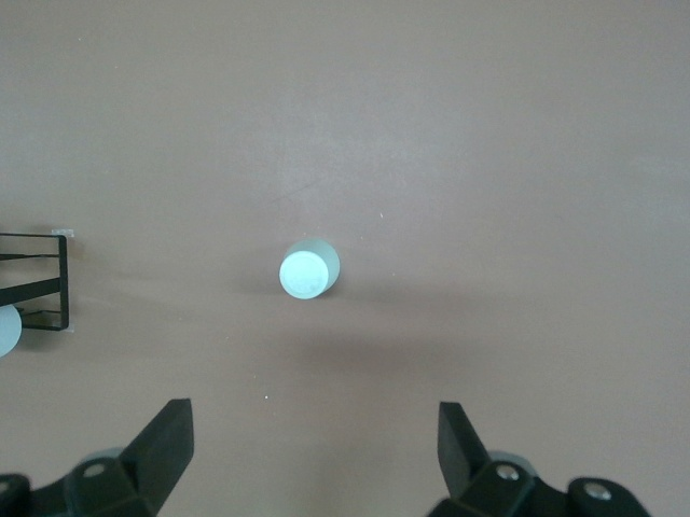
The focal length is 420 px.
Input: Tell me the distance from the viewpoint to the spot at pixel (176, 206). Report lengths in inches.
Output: 22.0 in
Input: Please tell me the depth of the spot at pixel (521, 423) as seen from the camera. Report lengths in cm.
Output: 58.3 cm
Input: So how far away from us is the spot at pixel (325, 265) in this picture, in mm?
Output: 482 mm
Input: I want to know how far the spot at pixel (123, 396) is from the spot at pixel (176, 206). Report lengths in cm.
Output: 28.6 cm
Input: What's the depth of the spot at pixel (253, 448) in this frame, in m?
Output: 0.598 m
